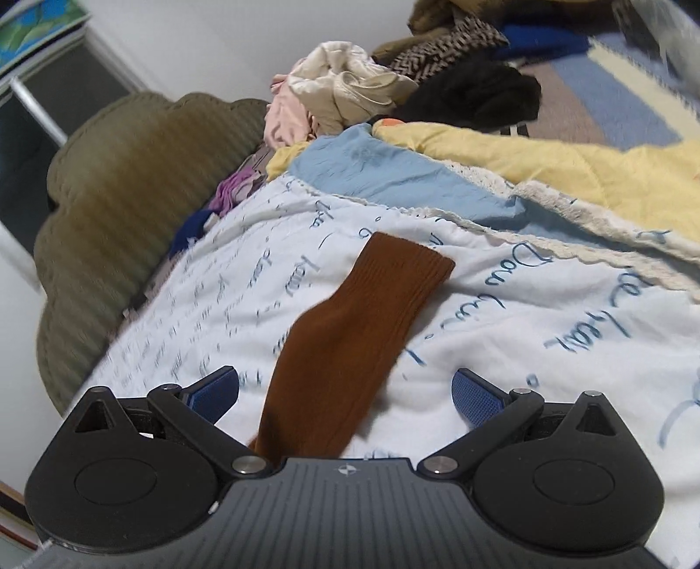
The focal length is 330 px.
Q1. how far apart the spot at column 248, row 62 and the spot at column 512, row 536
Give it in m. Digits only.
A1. 2.241

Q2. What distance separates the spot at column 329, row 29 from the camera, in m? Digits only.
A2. 1.317

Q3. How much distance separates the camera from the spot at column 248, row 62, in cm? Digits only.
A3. 159.2

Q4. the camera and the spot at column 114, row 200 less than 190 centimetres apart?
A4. Yes.

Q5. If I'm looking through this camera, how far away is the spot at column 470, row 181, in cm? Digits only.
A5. 18.2

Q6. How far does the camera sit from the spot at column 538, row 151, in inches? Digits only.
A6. 6.0

